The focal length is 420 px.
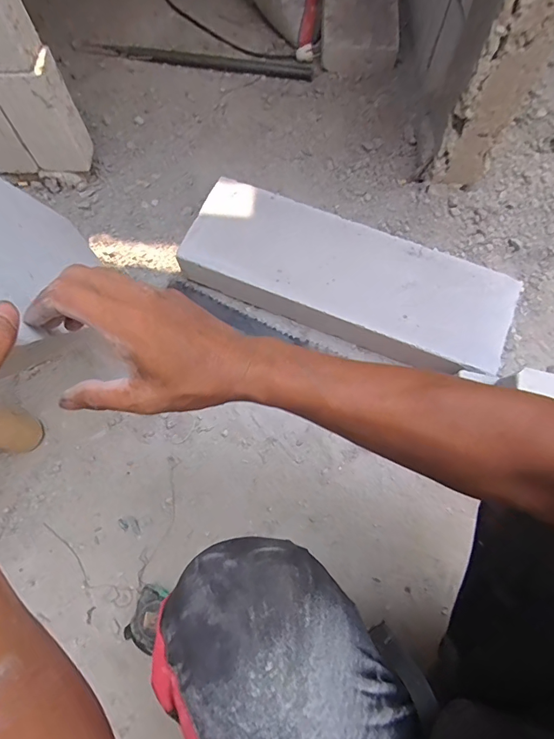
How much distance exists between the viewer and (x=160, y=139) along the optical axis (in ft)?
3.402

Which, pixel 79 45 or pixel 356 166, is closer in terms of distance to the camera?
pixel 356 166

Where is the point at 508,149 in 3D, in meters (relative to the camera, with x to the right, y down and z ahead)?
(0.537, -0.507, 0.990)

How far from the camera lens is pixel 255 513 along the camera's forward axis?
2.229 ft

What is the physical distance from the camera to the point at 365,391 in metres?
0.298

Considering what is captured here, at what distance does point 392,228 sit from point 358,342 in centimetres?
29.2

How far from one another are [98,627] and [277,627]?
51.1 cm

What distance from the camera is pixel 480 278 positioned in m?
0.765

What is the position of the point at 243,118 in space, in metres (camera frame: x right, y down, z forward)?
(-0.081, -0.619, 1.069)

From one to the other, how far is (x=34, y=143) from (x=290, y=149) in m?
0.544

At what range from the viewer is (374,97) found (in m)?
1.085

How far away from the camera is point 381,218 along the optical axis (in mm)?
919

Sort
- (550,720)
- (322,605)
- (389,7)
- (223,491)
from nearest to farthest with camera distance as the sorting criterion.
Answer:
(322,605)
(550,720)
(223,491)
(389,7)

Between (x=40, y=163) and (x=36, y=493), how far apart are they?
0.682 m

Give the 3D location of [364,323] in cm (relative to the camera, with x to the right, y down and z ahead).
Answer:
(15.5, -8.1, 74.4)

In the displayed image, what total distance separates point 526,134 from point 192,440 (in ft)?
3.457

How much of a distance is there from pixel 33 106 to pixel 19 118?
4.8cm

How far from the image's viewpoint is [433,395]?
0.285 metres

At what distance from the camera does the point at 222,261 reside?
77.0cm

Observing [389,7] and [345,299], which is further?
[389,7]

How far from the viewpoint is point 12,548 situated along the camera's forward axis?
2.181ft

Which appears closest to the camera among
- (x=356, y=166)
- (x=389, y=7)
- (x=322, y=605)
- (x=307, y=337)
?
(x=322, y=605)

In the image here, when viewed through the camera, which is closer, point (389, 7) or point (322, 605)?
point (322, 605)
